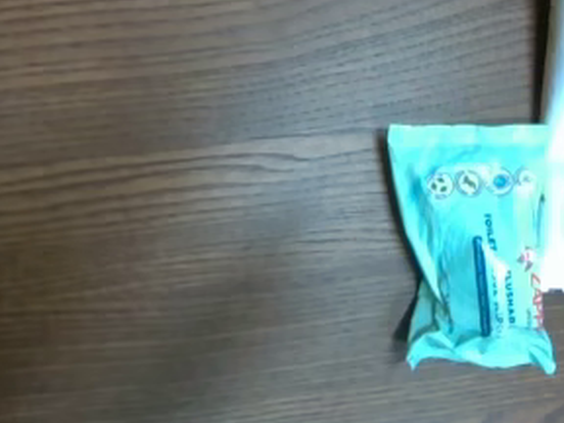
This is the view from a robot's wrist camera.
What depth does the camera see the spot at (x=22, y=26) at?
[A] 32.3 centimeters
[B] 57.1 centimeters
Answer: A
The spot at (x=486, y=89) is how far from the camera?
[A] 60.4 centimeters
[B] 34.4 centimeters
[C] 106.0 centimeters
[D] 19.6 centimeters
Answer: B
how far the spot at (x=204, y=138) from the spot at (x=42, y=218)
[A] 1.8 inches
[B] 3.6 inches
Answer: B
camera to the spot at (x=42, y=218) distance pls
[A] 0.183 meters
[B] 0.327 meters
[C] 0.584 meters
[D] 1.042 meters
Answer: B
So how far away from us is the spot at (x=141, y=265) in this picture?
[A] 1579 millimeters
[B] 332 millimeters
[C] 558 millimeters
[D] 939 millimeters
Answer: B
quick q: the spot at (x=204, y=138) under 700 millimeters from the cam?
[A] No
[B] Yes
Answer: B
